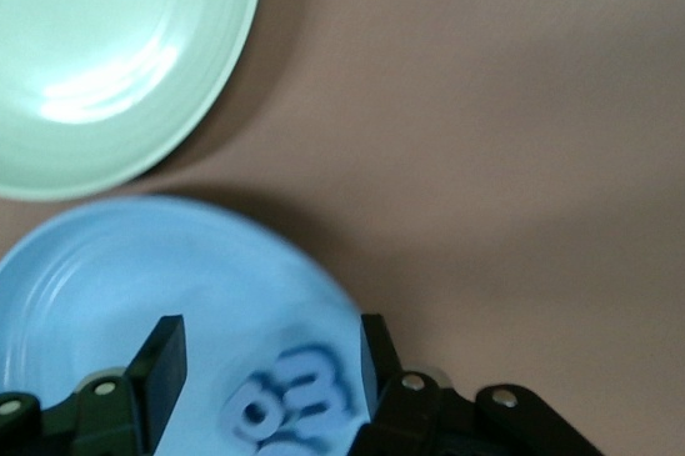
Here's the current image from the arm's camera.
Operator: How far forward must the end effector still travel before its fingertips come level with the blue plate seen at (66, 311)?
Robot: Approximately 5.9 cm.
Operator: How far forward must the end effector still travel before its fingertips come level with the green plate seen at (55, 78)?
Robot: Approximately 6.1 cm.
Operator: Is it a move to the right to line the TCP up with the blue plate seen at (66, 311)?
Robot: No.
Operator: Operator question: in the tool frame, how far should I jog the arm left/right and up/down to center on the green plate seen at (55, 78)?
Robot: Left 9.9 cm / up 8.9 cm.
